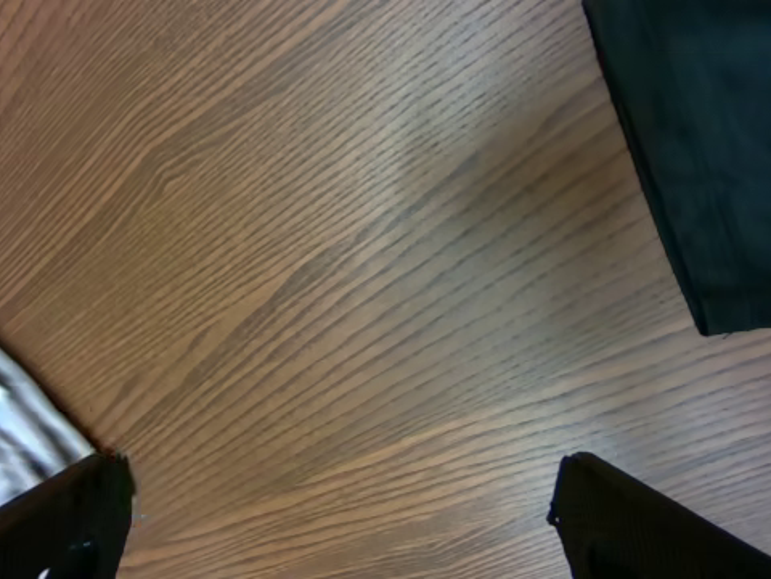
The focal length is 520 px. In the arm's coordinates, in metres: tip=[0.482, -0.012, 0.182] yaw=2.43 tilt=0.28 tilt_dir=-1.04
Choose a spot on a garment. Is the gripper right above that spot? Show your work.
Garment: pixel (734, 71)
Where the gripper would land: (440, 237)
Offset right in the image ~ 0.111 m
Offset up in the image ~ 0.078 m
Image right, in the arm's axes = (cos(yaw), sin(yaw)) = (cos(2.43), sin(2.43)) = (-0.757, 0.653)
Image up, in the arm's axes = (-sin(yaw), cos(yaw)) = (-0.653, -0.757)
Move = offset right * image right + offset up * image up = 0.111 * (-0.757, 0.653) + 0.078 * (-0.653, -0.757) = (-0.135, 0.013) m
Target = tip + move = (0.482, -0.012) + (-0.135, 0.013) = (0.347, 0.001) m
Length of the move = sqrt((-0.135)**2 + 0.013**2) = 0.136 m
Lined up (within 0.02 m)? 0.136 >= 0.02, so no
